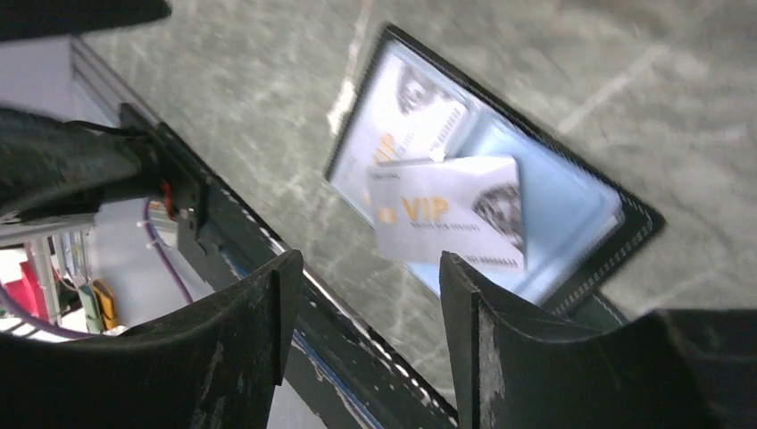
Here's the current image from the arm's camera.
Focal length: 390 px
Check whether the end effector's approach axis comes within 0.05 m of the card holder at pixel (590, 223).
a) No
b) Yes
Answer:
a
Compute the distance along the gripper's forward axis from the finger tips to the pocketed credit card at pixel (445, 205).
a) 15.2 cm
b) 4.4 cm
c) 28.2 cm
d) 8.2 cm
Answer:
b
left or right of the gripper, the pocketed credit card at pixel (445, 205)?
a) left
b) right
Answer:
b
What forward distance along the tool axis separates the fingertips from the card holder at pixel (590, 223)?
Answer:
1.4 cm
